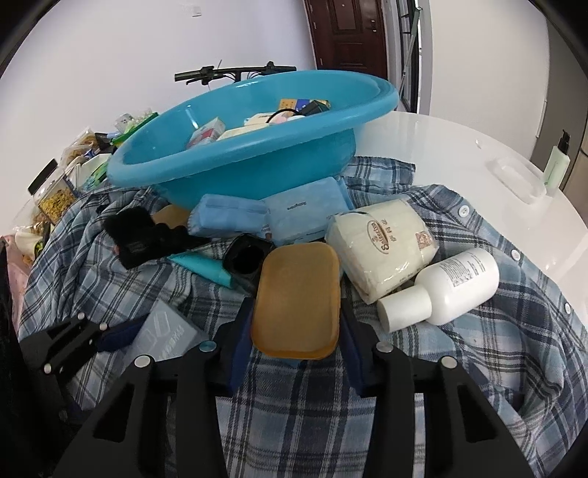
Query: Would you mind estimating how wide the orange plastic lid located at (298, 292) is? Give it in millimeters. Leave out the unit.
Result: 41
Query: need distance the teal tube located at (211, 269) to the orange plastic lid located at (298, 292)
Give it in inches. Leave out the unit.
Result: 3.7
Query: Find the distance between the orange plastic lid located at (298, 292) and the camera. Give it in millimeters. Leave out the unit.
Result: 107
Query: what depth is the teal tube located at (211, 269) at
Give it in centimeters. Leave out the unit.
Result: 17.3
